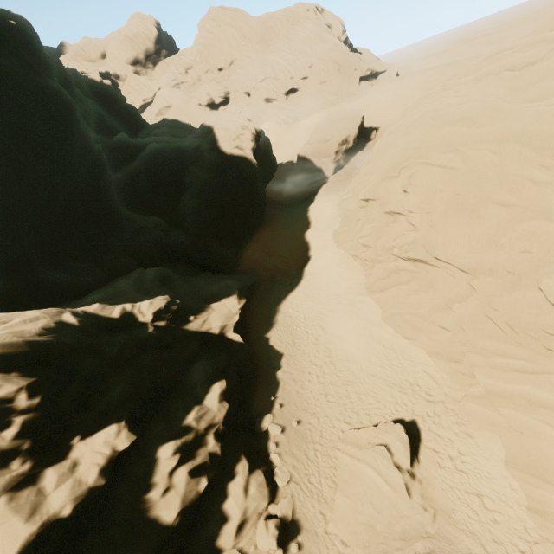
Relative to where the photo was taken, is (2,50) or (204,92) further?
(204,92)

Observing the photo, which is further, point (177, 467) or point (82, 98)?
point (82, 98)

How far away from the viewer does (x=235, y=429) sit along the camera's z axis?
46.8 feet

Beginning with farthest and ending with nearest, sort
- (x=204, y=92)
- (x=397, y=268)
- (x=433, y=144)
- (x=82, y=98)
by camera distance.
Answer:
(x=204, y=92)
(x=82, y=98)
(x=397, y=268)
(x=433, y=144)

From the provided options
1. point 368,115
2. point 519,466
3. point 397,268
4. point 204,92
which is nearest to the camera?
point 519,466

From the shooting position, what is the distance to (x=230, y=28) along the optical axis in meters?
61.7

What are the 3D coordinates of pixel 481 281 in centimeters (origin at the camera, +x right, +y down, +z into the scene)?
(909, 21, 1230)

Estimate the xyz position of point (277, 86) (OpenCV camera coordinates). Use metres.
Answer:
(0.09, -39.19, 56.88)

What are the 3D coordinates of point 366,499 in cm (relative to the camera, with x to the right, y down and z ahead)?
(354, 879, 1093)

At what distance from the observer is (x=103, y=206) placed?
2330 cm

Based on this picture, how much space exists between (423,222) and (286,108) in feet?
175

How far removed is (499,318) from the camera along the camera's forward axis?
11805mm

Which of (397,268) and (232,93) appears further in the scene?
(232,93)

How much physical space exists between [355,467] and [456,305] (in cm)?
893

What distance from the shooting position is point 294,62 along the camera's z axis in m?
56.2

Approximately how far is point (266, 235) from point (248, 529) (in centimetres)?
2369

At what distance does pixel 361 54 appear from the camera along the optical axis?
61031 millimetres

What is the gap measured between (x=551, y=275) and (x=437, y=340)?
6284 millimetres

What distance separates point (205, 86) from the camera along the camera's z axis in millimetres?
62938

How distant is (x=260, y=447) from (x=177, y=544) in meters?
5.04

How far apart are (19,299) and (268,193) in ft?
91.5

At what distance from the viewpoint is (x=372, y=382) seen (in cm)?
1567

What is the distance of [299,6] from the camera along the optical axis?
5900 centimetres
